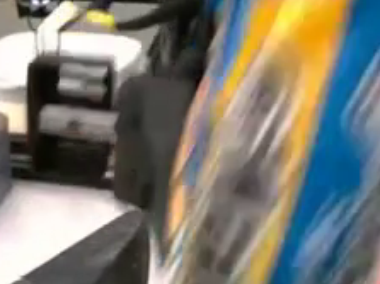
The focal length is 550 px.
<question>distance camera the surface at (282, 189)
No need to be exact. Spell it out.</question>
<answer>one hundred seven millimetres</answer>
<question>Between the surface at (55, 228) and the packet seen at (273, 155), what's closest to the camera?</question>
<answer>the packet seen at (273, 155)</answer>
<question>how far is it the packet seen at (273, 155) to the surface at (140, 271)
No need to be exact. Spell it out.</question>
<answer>thirty-four millimetres</answer>
